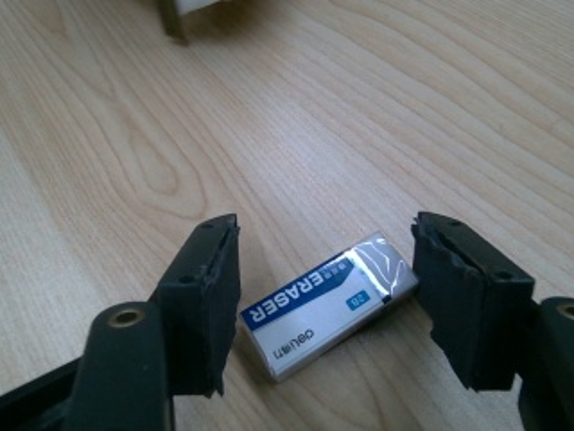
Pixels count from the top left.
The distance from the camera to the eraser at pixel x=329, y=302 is 85 millimetres.
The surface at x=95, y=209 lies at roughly 123 millimetres from the camera.
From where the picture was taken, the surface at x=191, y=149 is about 135 millimetres away.
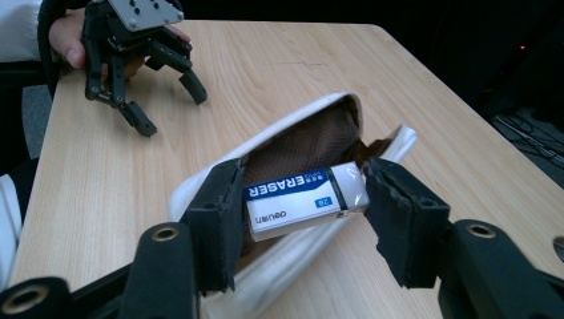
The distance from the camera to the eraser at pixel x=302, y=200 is 93 millimetres.
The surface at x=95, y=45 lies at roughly 283 millimetres from the camera.
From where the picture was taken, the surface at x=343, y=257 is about 265 millimetres away.
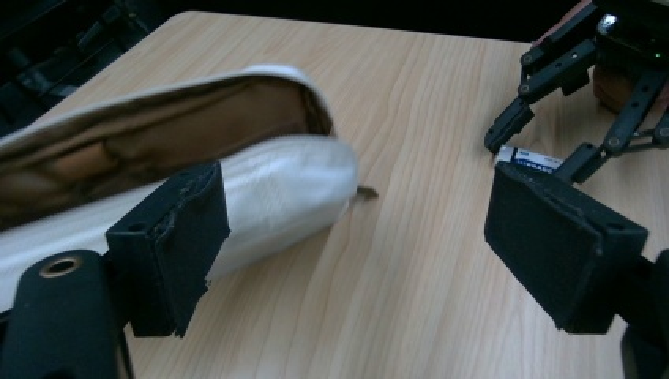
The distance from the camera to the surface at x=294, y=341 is 197 millimetres.
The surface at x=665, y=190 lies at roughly 229 millimetres from the camera.
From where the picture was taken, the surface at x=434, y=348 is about 186 millimetres away.
